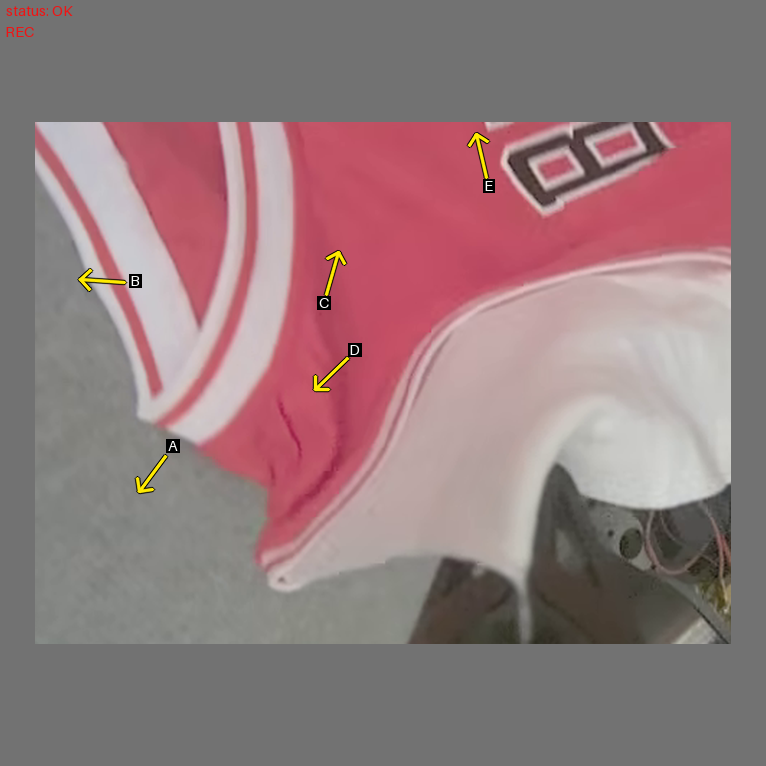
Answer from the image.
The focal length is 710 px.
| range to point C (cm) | 21.3 |
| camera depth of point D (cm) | 20.9 |
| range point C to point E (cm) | 5.8 |
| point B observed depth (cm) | 19.8 |
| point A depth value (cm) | 21.8 |
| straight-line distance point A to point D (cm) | 5.9 |
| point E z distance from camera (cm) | 22.1 |
